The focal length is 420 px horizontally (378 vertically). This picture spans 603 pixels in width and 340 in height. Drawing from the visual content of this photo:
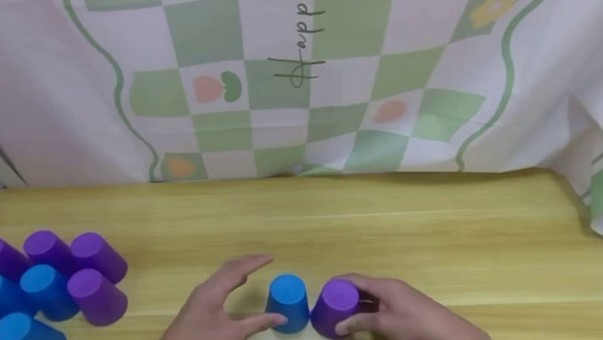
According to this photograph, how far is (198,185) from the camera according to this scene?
0.74 metres

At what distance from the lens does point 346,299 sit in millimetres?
496

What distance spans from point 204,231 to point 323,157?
0.24 m

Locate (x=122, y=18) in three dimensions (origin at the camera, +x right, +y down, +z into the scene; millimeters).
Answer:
(-205, -193, 476)

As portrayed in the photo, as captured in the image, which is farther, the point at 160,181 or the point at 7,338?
the point at 160,181

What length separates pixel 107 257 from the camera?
1.834 ft

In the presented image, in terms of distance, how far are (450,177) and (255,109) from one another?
0.37 metres

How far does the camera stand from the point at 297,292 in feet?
1.65

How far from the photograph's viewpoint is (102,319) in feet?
1.73

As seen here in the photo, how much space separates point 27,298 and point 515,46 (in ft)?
2.31

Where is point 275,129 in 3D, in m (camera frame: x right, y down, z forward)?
(-0.040, -0.067, 0.637)

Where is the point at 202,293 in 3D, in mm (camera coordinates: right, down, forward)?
(-104, 146, 434)

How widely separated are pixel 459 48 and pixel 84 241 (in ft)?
1.89

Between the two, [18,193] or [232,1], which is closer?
[232,1]

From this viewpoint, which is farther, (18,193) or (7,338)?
(18,193)

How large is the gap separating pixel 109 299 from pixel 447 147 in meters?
0.54

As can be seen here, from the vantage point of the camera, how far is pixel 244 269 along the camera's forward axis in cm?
45.5

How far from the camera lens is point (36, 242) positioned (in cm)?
54.2

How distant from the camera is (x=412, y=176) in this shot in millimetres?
757

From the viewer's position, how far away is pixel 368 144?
0.69 meters

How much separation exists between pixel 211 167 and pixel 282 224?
0.538ft
